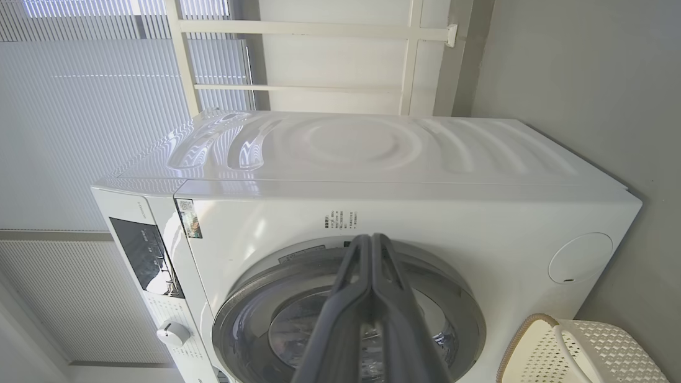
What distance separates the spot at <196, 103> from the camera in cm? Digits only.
107.1
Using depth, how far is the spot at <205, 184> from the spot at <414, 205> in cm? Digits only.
29.0
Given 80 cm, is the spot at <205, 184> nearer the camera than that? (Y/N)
Y
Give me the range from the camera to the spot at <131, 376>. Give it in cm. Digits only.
189.0
